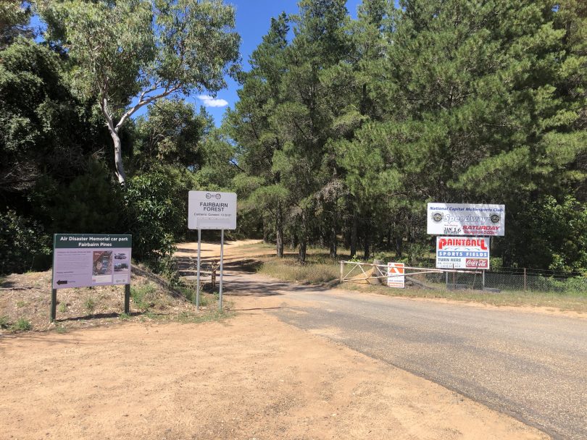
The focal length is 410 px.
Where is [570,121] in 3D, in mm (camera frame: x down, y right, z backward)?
(-4642, 13006, -19281)

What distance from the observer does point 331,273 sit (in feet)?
70.0

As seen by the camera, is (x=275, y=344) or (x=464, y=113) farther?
(x=464, y=113)

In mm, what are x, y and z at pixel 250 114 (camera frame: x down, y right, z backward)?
(-7369, -3014, -28719)

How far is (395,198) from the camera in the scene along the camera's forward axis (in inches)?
775

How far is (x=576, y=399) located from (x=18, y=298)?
10177 millimetres

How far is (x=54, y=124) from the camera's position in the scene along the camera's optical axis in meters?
15.5

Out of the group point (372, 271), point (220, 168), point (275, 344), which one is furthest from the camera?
point (220, 168)

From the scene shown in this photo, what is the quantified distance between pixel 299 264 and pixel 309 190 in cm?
532

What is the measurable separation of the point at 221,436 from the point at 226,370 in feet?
6.22

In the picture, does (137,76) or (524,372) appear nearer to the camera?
(524,372)

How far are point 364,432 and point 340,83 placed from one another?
2333cm

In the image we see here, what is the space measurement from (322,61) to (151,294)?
2027 centimetres

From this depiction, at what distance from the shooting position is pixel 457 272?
52.8 feet

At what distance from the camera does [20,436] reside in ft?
12.3

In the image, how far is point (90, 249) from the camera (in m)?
8.86

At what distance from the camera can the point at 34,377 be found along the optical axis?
5309 mm

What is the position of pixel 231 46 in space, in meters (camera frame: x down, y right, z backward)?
(-6.67, -2.38, -15.78)

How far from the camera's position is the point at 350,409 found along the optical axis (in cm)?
452

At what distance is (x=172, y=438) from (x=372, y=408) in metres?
2.13

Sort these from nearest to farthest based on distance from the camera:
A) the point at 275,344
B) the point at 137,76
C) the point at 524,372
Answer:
the point at 524,372, the point at 275,344, the point at 137,76

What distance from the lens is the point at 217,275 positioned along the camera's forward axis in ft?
76.5

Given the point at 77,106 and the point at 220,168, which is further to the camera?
the point at 220,168
